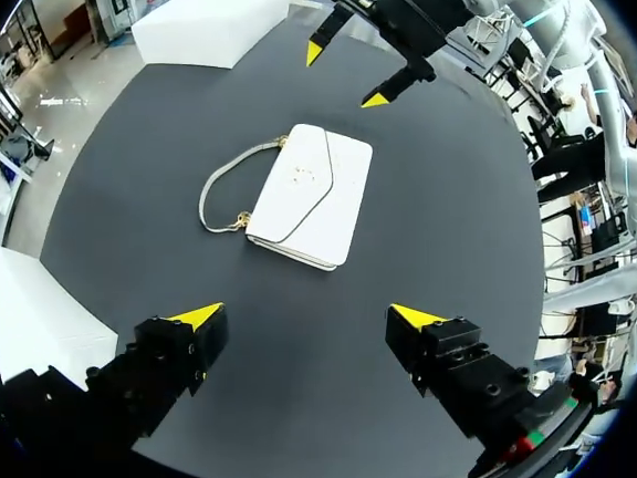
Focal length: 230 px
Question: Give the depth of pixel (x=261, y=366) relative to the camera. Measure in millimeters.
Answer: 299 millimeters, roughly.

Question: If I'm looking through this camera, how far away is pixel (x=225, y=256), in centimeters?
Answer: Close to 32.7 centimeters.

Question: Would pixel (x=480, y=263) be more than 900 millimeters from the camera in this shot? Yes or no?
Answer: no

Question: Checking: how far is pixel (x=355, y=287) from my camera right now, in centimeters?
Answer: That's 35.3 centimeters.

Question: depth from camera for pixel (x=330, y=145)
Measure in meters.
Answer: Its depth is about 0.342 meters.

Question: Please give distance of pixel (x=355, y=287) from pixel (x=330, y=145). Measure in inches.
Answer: ~8.7 inches

